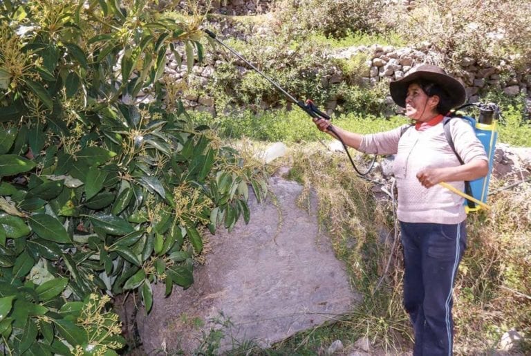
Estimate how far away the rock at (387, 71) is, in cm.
726.6
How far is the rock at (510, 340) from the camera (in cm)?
322.3
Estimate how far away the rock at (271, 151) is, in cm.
323.4
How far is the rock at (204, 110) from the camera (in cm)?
697.7
